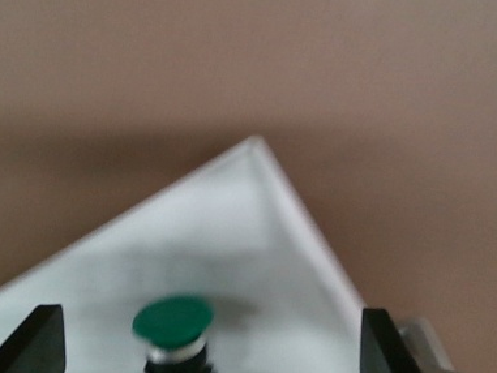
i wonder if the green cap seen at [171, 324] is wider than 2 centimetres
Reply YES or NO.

YES

